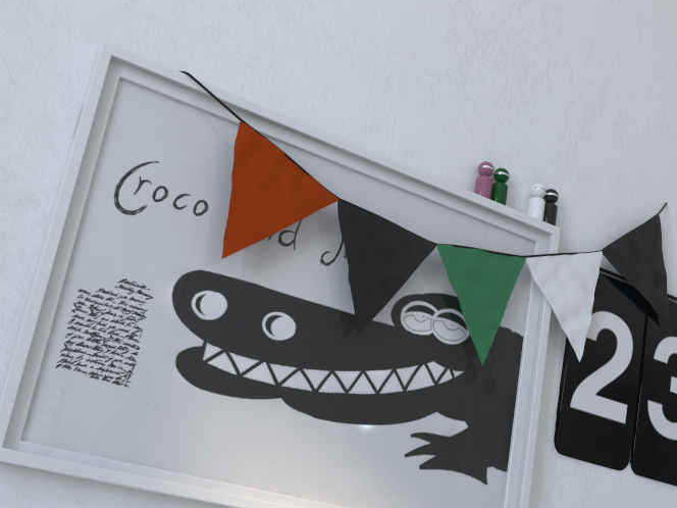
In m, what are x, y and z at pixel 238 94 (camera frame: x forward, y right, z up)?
(1.18, -0.13, 0.20)

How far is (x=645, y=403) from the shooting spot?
140 cm

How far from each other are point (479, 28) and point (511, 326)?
468mm

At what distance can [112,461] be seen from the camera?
3.24ft

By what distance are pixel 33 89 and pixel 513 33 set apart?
2.45ft

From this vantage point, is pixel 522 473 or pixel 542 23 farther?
pixel 542 23

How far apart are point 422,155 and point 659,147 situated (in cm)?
49

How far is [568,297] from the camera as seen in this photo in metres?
1.33

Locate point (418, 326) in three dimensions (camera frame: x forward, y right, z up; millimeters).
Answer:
(1209, 108, -98)

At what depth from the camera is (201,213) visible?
1.10 meters

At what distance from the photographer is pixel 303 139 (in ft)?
3.89

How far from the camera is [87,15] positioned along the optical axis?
1.11m

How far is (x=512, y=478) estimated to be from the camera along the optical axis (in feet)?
4.03

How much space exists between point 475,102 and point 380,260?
1.11ft

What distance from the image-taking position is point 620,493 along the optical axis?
4.41 ft

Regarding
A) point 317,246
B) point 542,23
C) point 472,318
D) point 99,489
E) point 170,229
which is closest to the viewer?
point 99,489

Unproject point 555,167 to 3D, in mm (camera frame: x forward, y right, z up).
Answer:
(1420, 341, 135)

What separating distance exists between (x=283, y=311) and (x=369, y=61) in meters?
0.40

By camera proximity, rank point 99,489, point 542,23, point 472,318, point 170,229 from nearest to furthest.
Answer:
point 99,489 < point 170,229 < point 472,318 < point 542,23

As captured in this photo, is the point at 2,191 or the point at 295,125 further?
the point at 295,125

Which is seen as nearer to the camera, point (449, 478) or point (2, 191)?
point (2, 191)

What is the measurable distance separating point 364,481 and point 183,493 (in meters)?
0.24

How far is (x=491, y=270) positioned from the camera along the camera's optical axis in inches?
50.0
